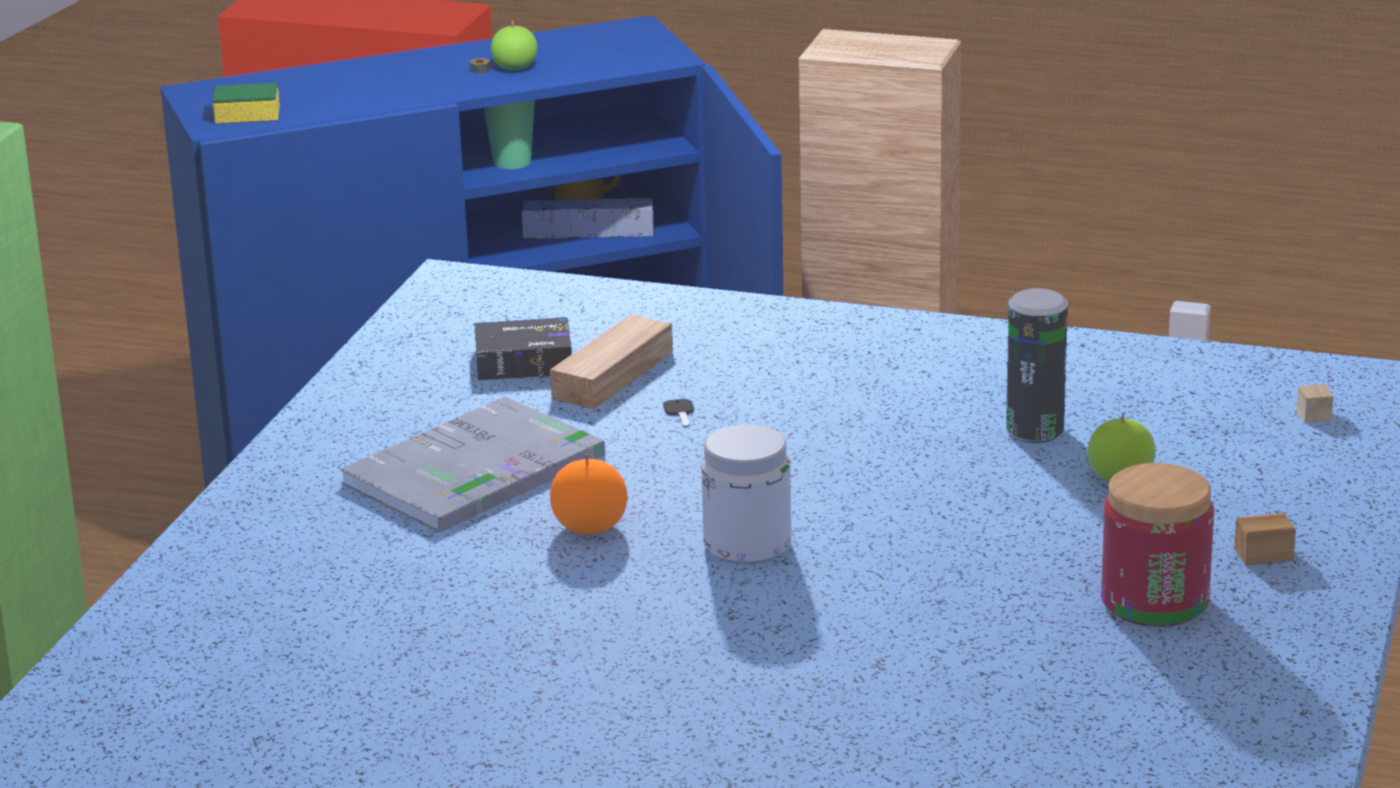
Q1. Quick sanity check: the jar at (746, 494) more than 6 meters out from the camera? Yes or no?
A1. No.

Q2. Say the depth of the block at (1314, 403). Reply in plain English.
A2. Depth: 2.77 meters.

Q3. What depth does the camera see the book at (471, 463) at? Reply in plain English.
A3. The camera is 2.72 meters from the book at (471, 463).

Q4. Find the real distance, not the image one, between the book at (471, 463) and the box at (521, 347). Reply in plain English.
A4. It's about 0.21 meters.

